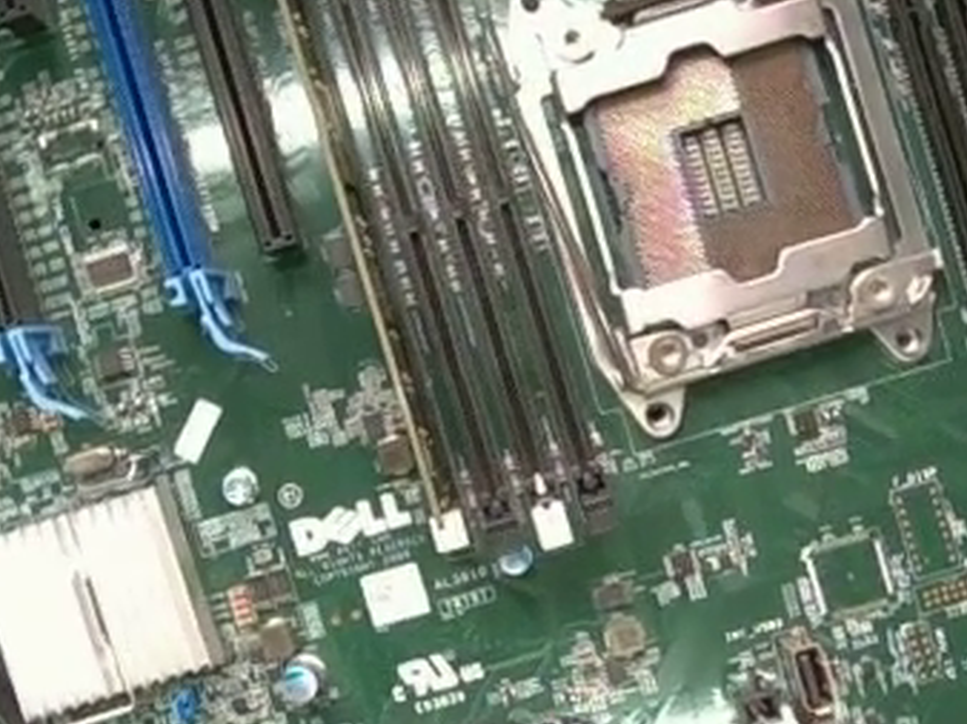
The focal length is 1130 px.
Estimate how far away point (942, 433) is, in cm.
24.5
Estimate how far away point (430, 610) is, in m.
0.250
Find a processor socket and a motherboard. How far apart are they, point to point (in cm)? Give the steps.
Processor socket: pixel (719, 161), depth ≈ 24.4 cm
Motherboard: pixel (479, 190), depth ≈ 24.7 cm
Difference in the image plane ≈ 5.2 cm
Depth difference = 24.7 - 24.4 = 0.3 cm
Distance = sqrt(difference in the image plane^2 + depth difference^2) = sqrt(5.2^2 + 0.3^2) = 5.2 cm
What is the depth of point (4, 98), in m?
0.252
